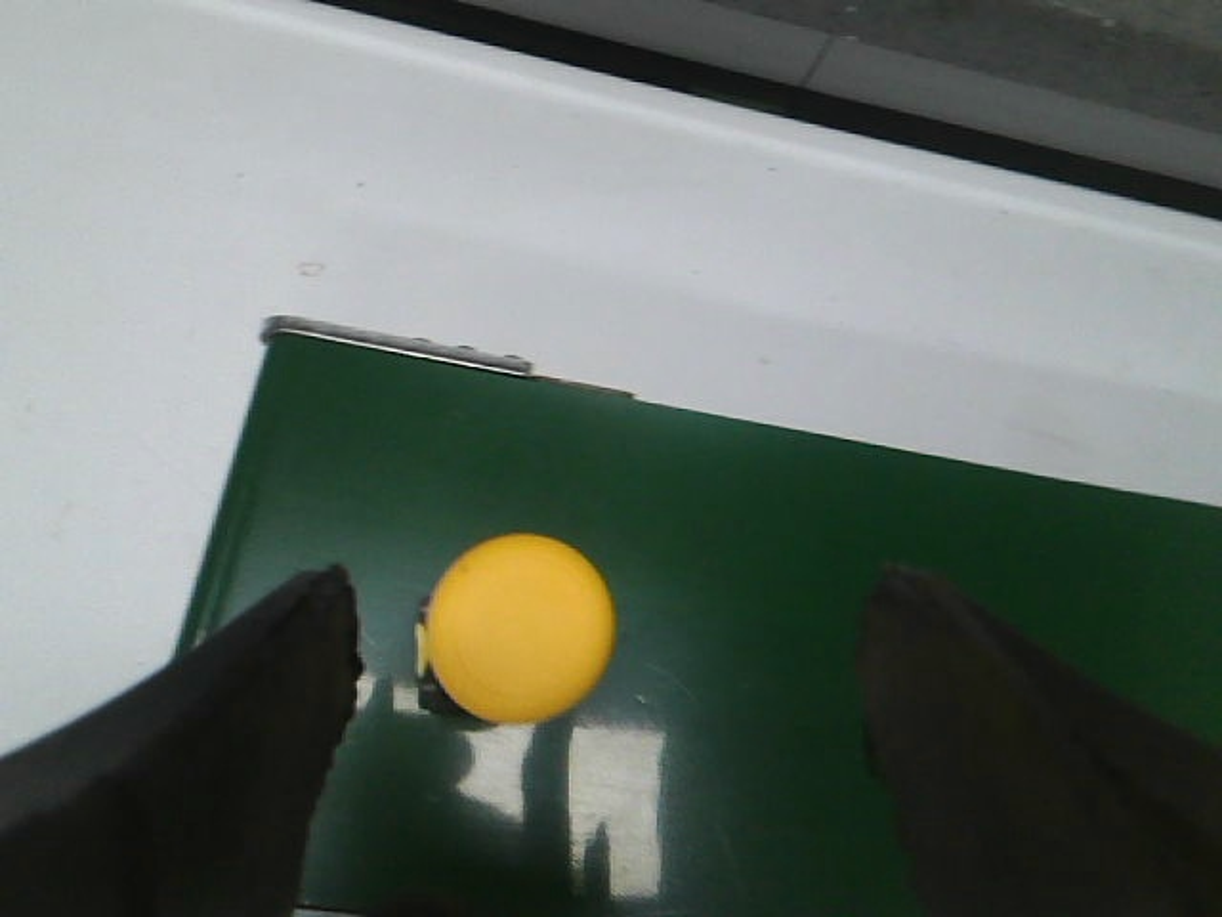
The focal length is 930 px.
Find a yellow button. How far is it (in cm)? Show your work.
Pixel: (520, 610)
Endpoints: (521, 533), (521, 721)
Apparent size = 721 - 533 = 188 px
Physical size: about 3.7 cm
Distance from the camera = focal length * physical size / apparent size = 930 * 3.7 / 188 = 18.3 cm
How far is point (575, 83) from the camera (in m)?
0.396
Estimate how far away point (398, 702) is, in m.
0.248
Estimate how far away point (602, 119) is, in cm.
39.3
